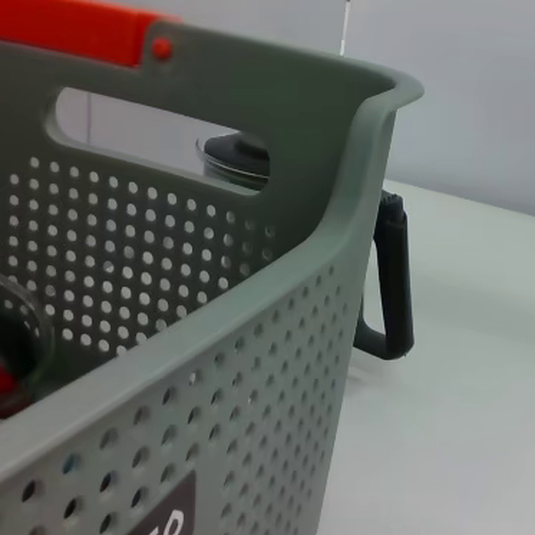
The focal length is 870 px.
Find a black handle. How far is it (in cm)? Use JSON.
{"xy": [390, 231], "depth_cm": 45.6}
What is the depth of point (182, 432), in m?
0.204
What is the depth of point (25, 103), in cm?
38.9
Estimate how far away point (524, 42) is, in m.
0.813
